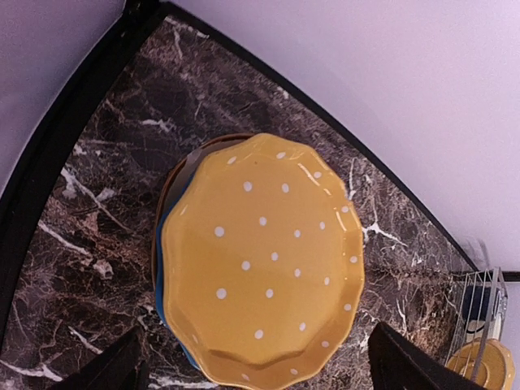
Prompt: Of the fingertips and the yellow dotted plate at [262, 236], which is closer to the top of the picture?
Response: the yellow dotted plate at [262, 236]

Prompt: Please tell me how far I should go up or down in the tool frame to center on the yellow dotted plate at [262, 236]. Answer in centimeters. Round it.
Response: down by 2

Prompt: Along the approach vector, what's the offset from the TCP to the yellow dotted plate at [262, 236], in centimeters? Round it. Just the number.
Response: 11

